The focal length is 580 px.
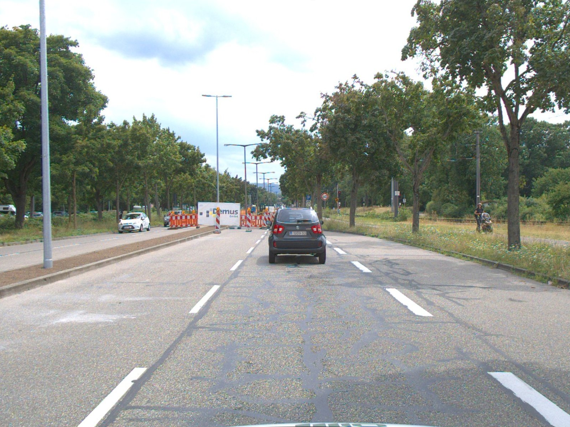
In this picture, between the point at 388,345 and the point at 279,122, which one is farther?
the point at 279,122

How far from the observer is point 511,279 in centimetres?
1287

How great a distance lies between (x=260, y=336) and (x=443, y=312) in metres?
3.27

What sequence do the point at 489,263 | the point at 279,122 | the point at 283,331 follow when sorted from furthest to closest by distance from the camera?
1. the point at 279,122
2. the point at 489,263
3. the point at 283,331

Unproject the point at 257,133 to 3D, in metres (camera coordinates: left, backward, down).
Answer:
(2.53, -53.21, -7.03)

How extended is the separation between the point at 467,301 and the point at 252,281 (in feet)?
14.7

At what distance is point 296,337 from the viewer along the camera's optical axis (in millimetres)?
6979

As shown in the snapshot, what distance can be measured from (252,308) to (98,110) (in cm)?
3570

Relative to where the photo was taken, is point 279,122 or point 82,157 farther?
point 279,122

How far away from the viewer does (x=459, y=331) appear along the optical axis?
7.39 meters

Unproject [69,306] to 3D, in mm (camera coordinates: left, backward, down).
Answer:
(3357, -9150, 1392)

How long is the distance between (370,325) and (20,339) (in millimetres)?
4340

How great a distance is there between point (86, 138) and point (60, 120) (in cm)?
281

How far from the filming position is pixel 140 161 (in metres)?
51.1

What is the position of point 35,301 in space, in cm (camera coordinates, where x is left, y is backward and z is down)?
(411, -968, 139)

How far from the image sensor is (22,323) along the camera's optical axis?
7.88 metres

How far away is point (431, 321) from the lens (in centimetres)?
801

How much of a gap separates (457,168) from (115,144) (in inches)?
1815

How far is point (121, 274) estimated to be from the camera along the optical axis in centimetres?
1357

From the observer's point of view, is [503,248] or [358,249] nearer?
[503,248]

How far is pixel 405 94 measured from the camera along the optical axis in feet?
88.3

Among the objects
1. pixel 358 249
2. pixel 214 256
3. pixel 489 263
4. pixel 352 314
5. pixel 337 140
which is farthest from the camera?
pixel 337 140

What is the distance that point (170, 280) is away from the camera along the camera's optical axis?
41.2 feet
